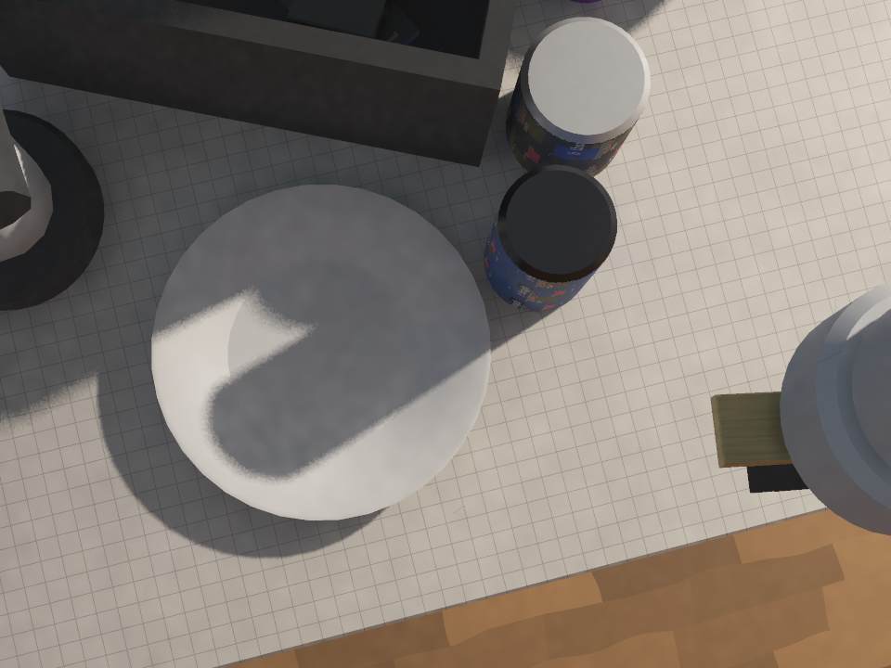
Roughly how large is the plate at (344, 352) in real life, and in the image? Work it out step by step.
Physical size: about 20.4 cm
Edges: (151, 352), (490, 352)
Apparent size = 490 - 151 = 339 px
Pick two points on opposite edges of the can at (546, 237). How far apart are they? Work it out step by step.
Physical size: about 6.3 cm
Edges: (496, 216), (603, 262)
Apparent size = sqrt((603 - 496)^2 + (262 - 216)^2) = 116 px
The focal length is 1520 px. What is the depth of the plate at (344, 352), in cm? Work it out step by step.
Depth = focal length * physical size / apparent size = 1520 * 20.4 / 339 = 91.5 cm
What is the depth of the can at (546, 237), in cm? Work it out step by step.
Depth = focal length * physical size / apparent size = 1520 * 6.3 / 116 = 82.6 cm
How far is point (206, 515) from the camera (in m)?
0.92
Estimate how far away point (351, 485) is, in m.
0.92
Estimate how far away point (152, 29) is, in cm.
79.7
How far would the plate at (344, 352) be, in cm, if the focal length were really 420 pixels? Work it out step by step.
Depth = focal length * physical size / apparent size = 420 * 20.4 / 339 = 25.3 cm
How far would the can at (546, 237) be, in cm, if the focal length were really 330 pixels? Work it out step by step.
Depth = focal length * physical size / apparent size = 330 * 6.3 / 116 = 17.9 cm
